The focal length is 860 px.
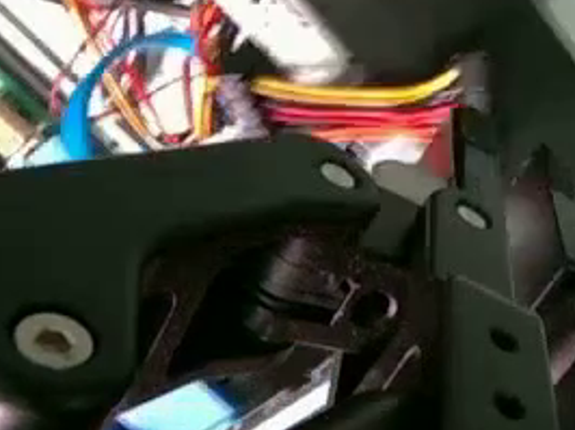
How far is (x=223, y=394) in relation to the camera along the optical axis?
0.779ft

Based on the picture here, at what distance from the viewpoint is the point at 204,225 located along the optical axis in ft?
0.31

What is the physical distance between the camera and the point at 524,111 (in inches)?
6.61

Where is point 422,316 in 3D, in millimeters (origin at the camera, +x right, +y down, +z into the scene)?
(16, 12, 99)

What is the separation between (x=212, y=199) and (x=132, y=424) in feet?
0.53

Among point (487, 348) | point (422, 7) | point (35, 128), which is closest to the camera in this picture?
point (487, 348)

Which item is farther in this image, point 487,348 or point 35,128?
point 35,128

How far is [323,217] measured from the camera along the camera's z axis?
0.11 metres

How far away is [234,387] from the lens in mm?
237

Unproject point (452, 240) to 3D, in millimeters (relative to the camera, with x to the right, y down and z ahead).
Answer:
(22, 3, 112)

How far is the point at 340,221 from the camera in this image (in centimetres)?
10.9

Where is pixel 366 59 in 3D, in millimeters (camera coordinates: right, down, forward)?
(16, -30, 168)

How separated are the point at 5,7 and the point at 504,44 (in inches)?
9.54

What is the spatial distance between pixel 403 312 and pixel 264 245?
0.065ft

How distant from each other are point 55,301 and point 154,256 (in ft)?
0.05

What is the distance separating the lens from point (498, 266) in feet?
0.36

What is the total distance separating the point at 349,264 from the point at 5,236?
43 millimetres

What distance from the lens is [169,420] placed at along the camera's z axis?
24.1cm

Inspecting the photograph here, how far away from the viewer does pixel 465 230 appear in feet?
0.38

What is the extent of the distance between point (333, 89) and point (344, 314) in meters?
0.07

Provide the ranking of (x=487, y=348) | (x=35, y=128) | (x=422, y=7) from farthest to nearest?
(x=35, y=128), (x=422, y=7), (x=487, y=348)

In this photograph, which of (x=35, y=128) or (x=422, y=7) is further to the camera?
(x=35, y=128)
